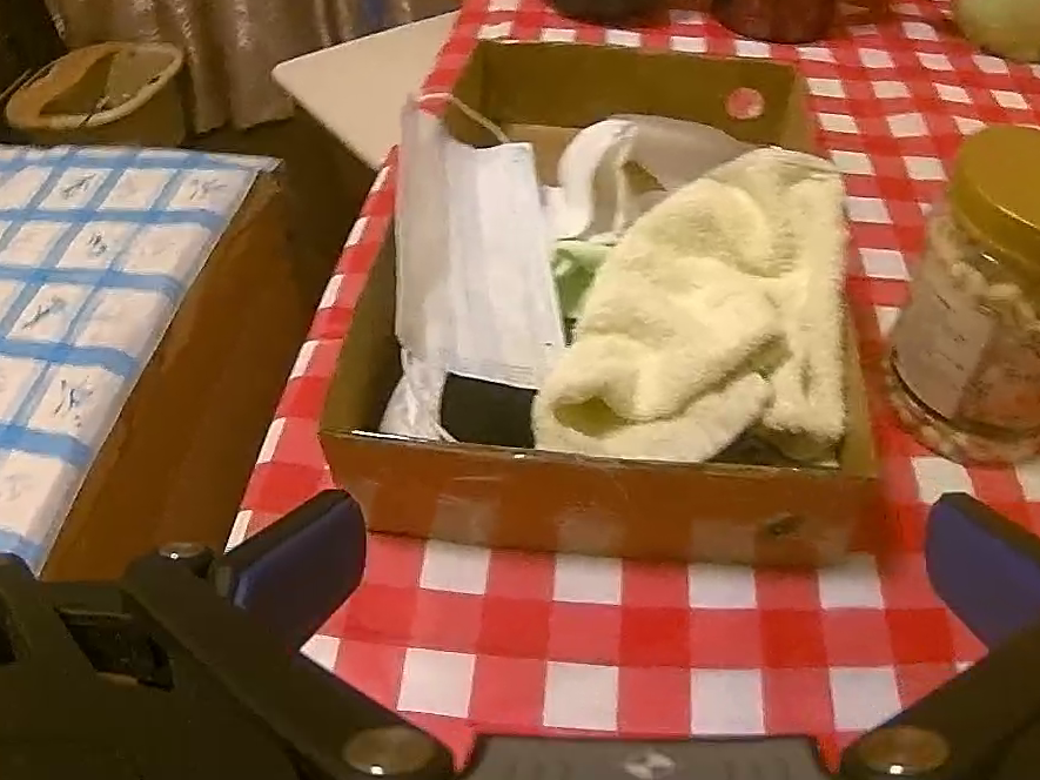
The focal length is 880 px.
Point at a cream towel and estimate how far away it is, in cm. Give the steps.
Pixel: (712, 324)
Edge pixels: (585, 304), (842, 306)
Span in the image = √((842 - 585)² + (306 - 304)²) = 257 px
Real span ≈ 11.6 cm
Depth = focal length × real span / span in the image = 880 × 11.6 / 257 = 39.7 cm
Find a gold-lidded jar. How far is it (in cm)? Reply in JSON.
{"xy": [1038, 229], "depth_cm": 32.2}
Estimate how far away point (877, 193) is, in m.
0.57
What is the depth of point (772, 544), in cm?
33.9
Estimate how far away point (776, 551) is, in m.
0.34
